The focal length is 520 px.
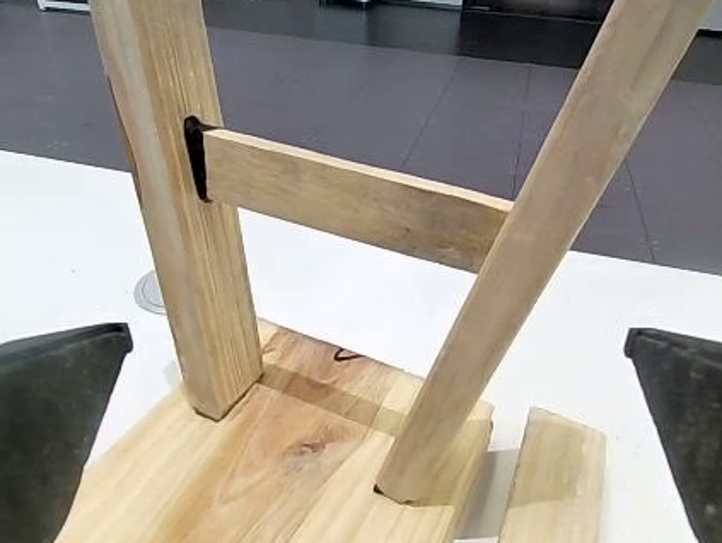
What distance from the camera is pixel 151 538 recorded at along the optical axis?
0.581 feet

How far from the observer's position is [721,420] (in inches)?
2.68

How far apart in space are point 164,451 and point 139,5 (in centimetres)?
15.8

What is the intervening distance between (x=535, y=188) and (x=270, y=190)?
89 millimetres

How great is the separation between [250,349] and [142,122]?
0.102m

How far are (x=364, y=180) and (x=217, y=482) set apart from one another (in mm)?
126

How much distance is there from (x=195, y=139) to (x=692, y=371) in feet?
0.540

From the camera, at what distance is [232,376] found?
22.2 cm

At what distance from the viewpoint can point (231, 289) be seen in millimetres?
215

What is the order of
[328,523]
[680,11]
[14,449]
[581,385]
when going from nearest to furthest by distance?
[14,449]
[680,11]
[328,523]
[581,385]

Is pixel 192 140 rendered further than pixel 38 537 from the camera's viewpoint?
Yes

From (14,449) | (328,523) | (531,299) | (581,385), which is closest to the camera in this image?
(14,449)

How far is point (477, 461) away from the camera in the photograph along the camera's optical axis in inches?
8.37

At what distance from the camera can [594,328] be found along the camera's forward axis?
0.318 m

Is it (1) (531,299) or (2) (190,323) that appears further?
(2) (190,323)

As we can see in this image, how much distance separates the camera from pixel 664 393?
0.081 meters

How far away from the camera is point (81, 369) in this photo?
8.1 cm

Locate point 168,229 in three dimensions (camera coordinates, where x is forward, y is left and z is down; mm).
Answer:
(188, 68, -15)

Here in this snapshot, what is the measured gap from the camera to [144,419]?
21.9 centimetres

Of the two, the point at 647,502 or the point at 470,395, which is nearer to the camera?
the point at 470,395

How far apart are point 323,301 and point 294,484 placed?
15.3 centimetres

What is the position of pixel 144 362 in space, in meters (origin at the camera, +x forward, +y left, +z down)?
(0.285, 0.118, 0.050)

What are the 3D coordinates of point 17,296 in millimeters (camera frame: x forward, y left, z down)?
(331, 213, 16)
